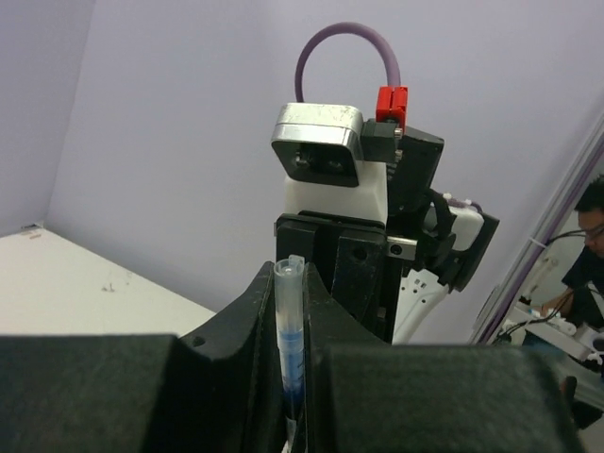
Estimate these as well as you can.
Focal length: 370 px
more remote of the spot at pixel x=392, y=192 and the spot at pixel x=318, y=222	spot at pixel x=392, y=192
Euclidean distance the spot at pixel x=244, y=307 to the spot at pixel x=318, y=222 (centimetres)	10
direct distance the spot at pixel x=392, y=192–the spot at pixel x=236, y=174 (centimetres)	60
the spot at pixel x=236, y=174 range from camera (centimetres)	81
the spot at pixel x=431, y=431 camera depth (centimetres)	3
